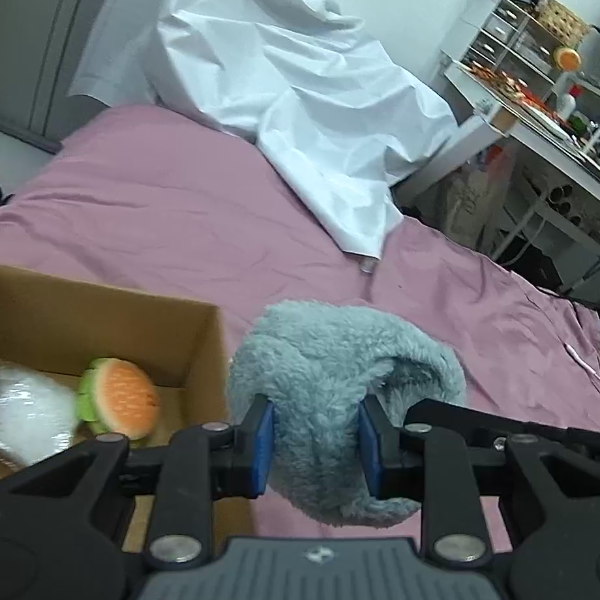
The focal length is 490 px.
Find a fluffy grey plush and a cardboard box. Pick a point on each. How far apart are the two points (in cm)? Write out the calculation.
Fluffy grey plush: pixel (314, 357), depth ≈ 14.7 cm
Cardboard box: pixel (49, 324), depth ≈ 27.0 cm
Offset across the image ≈ 16.6 cm
Depth offset = 27.0 - 14.7 = 12.3 cm
Distance = √(offset across the image² + depth offset²) = √(16.6² + 12.3²) = 20.7 cm
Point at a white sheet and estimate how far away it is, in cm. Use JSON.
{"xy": [212, 21], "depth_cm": 64.7}
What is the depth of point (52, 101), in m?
1.138
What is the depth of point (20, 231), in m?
0.372
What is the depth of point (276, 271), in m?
0.507
